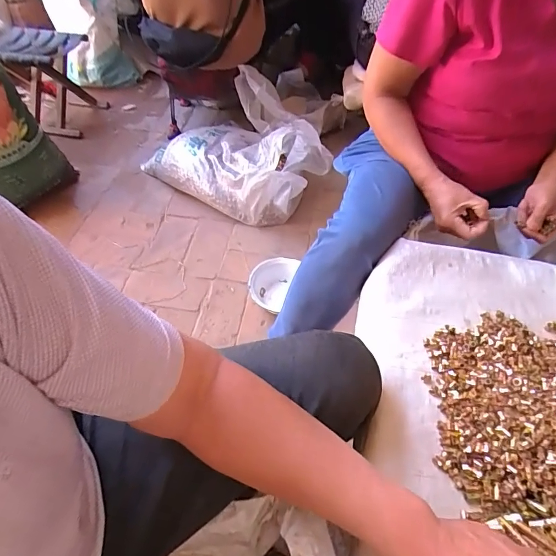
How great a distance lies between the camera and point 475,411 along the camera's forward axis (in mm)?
487

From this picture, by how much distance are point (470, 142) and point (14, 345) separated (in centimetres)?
79.2

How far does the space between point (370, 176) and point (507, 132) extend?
263 millimetres

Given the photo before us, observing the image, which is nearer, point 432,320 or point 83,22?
point 432,320

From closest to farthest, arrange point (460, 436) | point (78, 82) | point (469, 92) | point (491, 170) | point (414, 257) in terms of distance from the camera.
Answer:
point (460, 436)
point (414, 257)
point (469, 92)
point (491, 170)
point (78, 82)

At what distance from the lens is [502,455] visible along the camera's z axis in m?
0.450

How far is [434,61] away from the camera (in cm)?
74.8

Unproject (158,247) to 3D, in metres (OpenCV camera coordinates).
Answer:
(-0.349, -0.088, 1.193)

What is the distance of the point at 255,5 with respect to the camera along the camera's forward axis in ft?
3.616

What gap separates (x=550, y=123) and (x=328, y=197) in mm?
714

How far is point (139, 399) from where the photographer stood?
30.9cm

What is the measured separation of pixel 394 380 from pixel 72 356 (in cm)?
39.3

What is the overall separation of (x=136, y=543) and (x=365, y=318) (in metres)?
0.390

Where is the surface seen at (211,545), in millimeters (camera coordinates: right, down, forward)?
(-77, 309, 469)

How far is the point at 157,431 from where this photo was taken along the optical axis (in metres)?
0.381

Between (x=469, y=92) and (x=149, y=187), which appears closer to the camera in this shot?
(x=469, y=92)

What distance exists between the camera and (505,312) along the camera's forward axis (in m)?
0.610

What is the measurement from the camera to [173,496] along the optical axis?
0.443 metres

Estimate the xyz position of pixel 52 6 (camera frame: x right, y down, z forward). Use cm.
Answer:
(-82.5, -99.0, 148.6)

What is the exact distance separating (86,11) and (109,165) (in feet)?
1.829

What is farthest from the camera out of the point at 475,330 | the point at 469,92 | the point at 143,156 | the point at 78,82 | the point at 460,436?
the point at 78,82

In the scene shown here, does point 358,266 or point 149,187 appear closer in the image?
point 358,266

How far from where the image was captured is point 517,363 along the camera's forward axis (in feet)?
1.765
